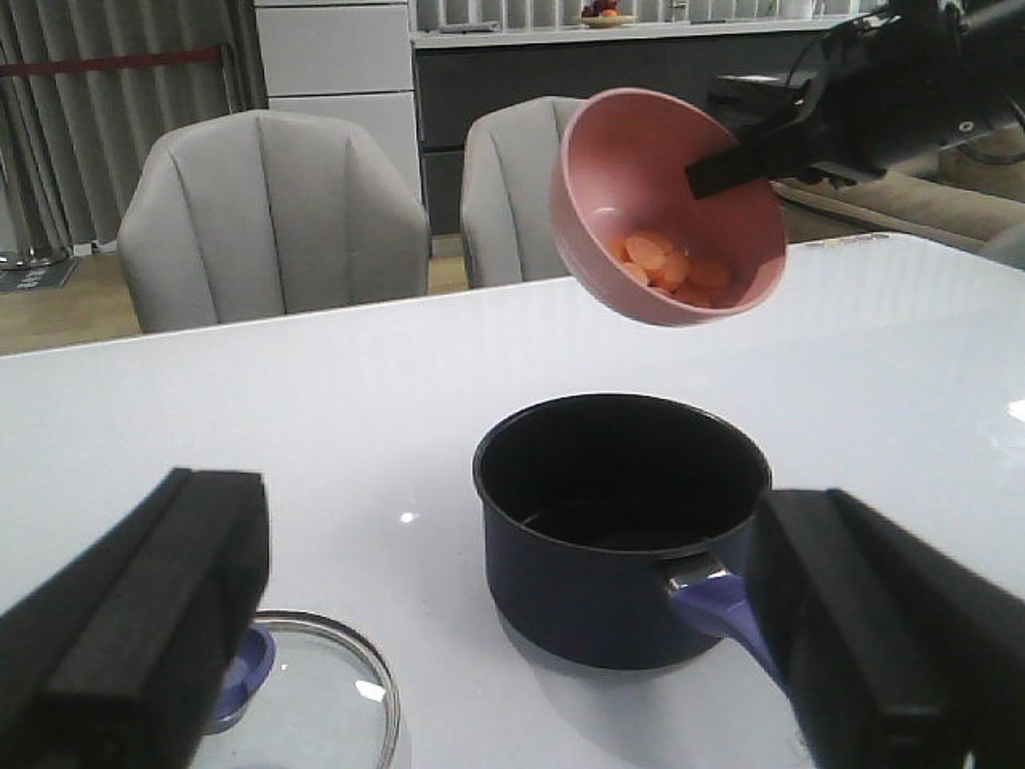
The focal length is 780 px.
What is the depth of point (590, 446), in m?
0.53
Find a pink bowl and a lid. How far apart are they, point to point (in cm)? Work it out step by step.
Pink bowl: pixel (631, 140), depth ≈ 43.2 cm
Lid: pixel (325, 705), depth ≈ 40.9 cm
Difference in the image plane ≈ 34.0 cm
Depth difference = 43.2 − 40.9 = 2.3 cm
Straight-line distance = √(difference in the image plane² + depth difference²) = √(34.0² + 2.3²) = 34.1 cm
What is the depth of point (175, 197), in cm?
124.2
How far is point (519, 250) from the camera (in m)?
1.42
